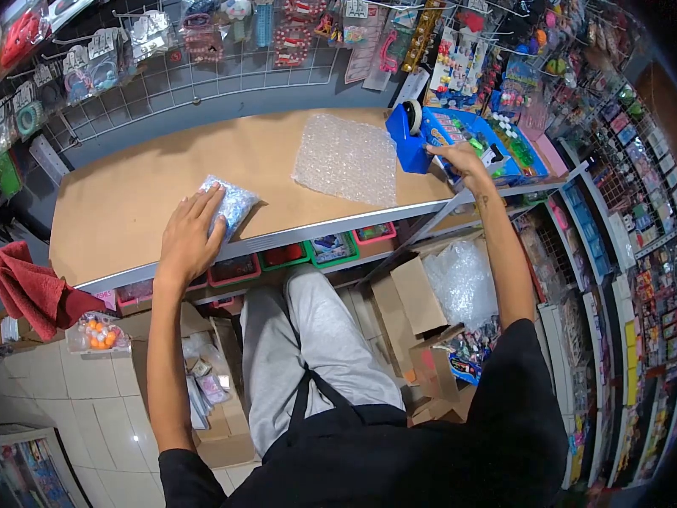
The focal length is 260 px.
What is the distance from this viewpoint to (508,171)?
1.941 ft

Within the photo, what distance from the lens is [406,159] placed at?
0.518 m

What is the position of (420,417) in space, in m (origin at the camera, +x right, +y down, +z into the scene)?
(0.363, 0.689, 0.911)

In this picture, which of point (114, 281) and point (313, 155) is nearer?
point (114, 281)

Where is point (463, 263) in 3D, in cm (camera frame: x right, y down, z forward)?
(32.9, 2.4, 62.7)

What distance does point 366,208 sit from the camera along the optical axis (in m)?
0.466

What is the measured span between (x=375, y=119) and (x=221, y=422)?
1189 mm

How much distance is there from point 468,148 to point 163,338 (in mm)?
568

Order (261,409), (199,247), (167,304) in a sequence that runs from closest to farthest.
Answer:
(167,304), (199,247), (261,409)

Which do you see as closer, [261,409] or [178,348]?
[178,348]

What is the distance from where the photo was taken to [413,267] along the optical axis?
68.9cm

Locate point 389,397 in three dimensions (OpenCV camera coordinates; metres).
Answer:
(0.117, 0.310, 0.498)

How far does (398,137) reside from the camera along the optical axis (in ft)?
1.762

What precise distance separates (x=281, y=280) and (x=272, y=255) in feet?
0.224

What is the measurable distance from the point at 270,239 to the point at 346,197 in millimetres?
155

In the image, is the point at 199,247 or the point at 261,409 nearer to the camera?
the point at 199,247

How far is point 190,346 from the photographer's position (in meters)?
0.886

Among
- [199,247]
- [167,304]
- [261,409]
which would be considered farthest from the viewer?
[261,409]

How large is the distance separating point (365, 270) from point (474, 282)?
0.470 meters

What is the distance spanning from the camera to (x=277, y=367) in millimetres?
501

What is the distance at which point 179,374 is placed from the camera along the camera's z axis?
28.1 cm

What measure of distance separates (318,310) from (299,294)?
58 mm

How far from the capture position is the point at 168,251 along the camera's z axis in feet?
0.984
